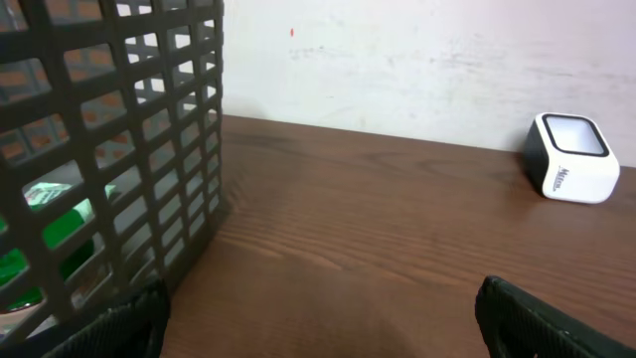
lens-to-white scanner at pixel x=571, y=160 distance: 42 centimetres.
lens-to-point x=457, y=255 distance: 35 centimetres.
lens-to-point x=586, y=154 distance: 43 centimetres.
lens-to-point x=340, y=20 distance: 54 centimetres.
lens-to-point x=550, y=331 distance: 7 centimetres.
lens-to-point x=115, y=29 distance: 15 centimetres.
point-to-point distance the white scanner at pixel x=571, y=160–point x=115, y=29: 51 centimetres.
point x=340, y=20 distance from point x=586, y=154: 41 centimetres.
